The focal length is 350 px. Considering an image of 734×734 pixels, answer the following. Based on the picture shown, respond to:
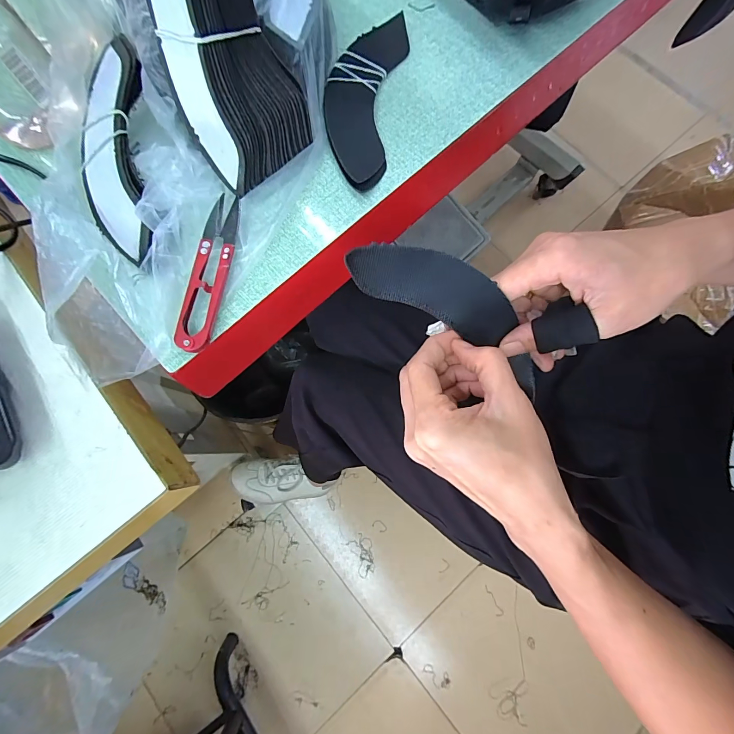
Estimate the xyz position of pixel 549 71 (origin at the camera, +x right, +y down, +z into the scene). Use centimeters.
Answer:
(16.4, -26.6, 31.4)

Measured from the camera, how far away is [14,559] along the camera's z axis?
0.20 meters

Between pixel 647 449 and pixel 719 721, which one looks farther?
pixel 647 449

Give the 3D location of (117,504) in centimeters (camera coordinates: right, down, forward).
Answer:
(-14.9, 8.2, 20.7)

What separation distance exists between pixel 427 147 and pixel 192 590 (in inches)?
42.11

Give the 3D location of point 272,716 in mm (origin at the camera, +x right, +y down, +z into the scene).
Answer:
(-225, 830, 828)

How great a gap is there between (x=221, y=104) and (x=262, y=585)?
3.282ft

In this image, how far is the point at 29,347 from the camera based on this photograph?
0.23 meters

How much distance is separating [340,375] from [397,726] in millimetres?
913

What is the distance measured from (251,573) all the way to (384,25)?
41.81 inches

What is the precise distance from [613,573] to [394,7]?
480 mm

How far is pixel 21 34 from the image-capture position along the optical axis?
228 mm

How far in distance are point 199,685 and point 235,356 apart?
101.8 centimetres

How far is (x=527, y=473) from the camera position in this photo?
0.19 meters

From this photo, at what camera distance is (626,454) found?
32.9 centimetres

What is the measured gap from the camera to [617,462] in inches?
13.08

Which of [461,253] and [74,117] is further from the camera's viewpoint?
[461,253]

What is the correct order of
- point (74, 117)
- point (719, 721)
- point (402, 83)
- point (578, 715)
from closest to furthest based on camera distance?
point (719, 721) → point (74, 117) → point (402, 83) → point (578, 715)

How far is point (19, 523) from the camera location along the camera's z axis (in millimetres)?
202

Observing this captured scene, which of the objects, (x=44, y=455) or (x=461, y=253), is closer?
(x=44, y=455)

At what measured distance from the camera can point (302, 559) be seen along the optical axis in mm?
905

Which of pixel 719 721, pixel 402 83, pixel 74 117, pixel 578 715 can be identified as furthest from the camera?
pixel 578 715

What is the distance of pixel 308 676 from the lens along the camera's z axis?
33.24 inches
